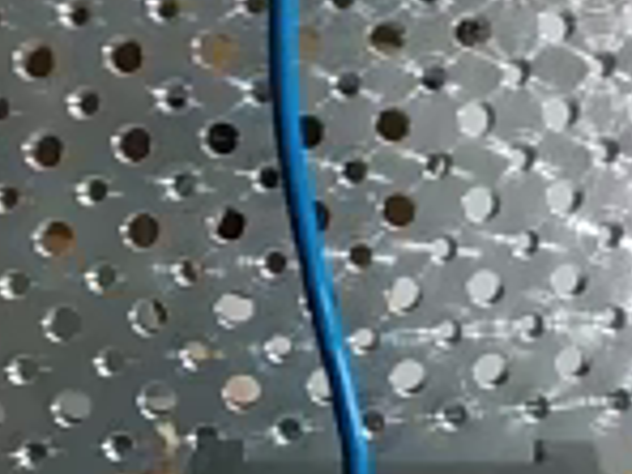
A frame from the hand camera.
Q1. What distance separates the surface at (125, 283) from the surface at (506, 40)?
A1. It comes to 10.5 centimetres.

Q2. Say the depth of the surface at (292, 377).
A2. Somewhere near 30.3 centimetres.

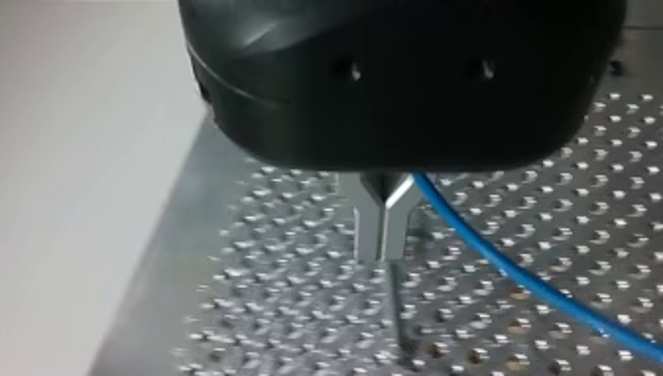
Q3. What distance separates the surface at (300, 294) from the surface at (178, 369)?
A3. It comes to 7.9 centimetres.

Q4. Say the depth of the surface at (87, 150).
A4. Somewhere near 48.7 centimetres.

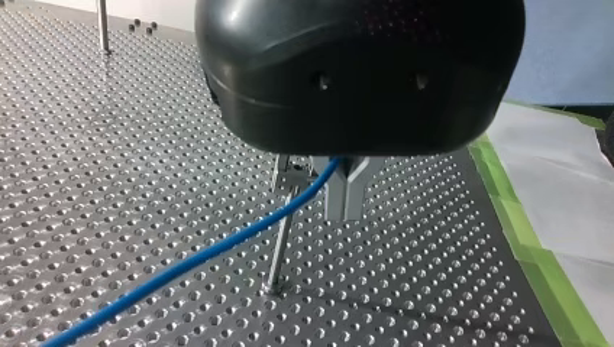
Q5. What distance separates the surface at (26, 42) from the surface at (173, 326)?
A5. It comes to 53.5 centimetres.

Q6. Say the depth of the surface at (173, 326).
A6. Somewhere near 32.4 centimetres.

